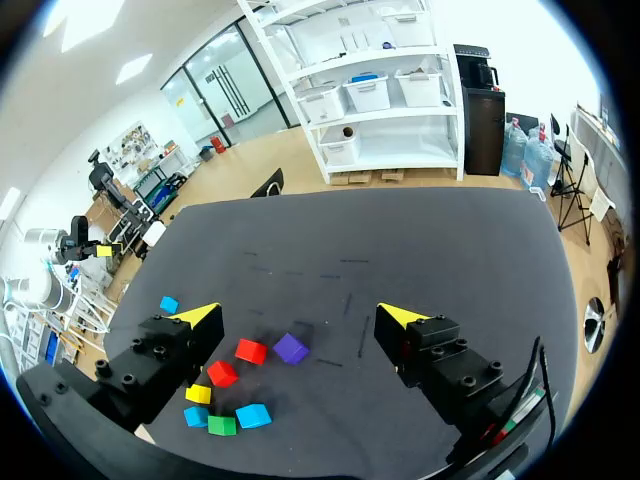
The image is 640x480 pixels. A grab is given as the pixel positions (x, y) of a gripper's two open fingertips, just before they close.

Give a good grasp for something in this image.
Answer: [[249, 367], [257, 338]]

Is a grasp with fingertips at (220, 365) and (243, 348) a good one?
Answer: No

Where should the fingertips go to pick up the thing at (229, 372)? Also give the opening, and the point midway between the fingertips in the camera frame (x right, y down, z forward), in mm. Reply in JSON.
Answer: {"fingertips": [[215, 391], [241, 361]], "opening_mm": 74, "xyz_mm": [-120, 221, 252]}

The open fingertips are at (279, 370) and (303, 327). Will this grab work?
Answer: Yes

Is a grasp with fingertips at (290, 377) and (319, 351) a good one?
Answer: No

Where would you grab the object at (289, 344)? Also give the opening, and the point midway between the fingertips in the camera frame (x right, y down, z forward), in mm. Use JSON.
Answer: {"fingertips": [[281, 363], [308, 336]], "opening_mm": 53, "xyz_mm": [-16, 159, 254]}

